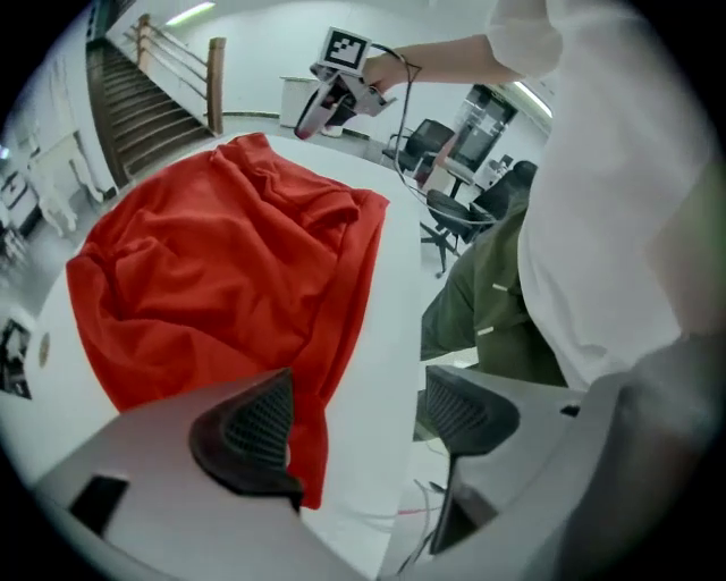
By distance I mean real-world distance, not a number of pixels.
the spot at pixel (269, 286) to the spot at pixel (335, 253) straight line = 80 mm
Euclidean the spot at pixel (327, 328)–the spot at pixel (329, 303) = 25 mm
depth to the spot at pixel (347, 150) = 1862 mm
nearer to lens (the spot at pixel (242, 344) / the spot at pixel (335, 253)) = The spot at pixel (242, 344)
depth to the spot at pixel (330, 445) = 110 mm
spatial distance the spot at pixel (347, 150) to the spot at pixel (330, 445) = 2591 mm
